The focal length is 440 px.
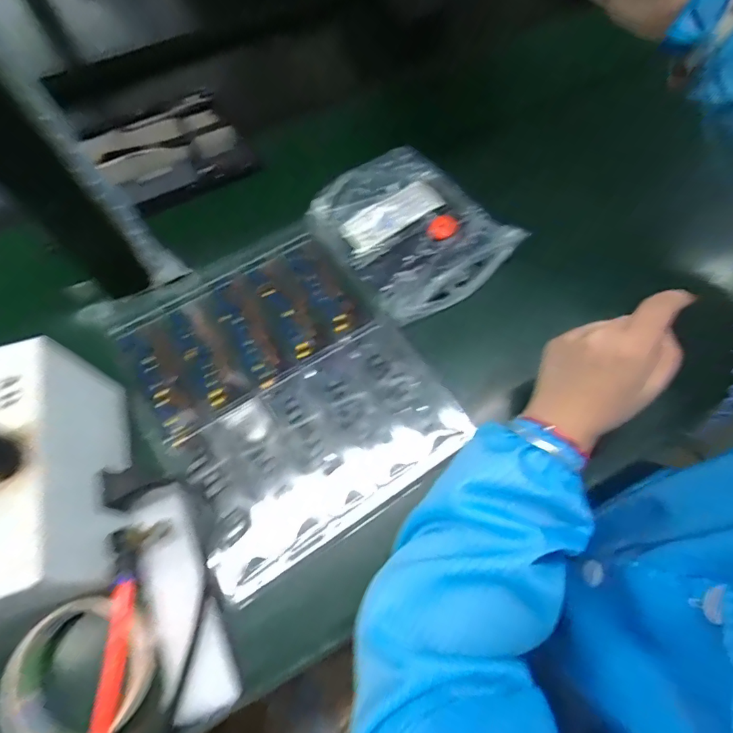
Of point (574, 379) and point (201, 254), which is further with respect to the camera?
point (201, 254)

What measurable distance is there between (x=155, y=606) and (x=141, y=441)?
123 millimetres

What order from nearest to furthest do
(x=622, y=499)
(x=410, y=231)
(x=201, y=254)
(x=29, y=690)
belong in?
1. (x=29, y=690)
2. (x=622, y=499)
3. (x=410, y=231)
4. (x=201, y=254)

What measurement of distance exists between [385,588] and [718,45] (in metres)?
0.431

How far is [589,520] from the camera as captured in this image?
0.996ft

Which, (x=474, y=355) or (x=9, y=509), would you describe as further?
(x=474, y=355)

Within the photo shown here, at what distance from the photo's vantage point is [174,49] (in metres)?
0.652

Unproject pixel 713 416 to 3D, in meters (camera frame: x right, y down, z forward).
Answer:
(0.301, 0.043, 0.384)

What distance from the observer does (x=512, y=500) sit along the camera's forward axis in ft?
0.946

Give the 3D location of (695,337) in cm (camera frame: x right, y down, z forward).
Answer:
(32.7, -2.9, 44.0)

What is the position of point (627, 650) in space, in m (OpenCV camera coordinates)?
(0.156, 0.170, 0.265)

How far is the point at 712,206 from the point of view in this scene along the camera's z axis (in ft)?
1.562

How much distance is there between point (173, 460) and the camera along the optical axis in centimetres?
35.1

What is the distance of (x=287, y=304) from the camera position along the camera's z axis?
0.418 meters

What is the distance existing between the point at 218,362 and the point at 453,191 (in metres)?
0.292

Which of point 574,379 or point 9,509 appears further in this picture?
point 574,379

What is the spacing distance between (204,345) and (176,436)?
85 mm

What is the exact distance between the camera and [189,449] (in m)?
0.356

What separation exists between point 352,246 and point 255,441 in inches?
8.06

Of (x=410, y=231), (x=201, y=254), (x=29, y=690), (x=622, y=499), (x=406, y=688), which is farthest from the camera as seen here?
(x=201, y=254)

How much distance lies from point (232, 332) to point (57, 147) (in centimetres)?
17.9

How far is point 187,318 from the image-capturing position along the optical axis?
16.06 inches

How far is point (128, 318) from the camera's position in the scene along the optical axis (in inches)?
16.09
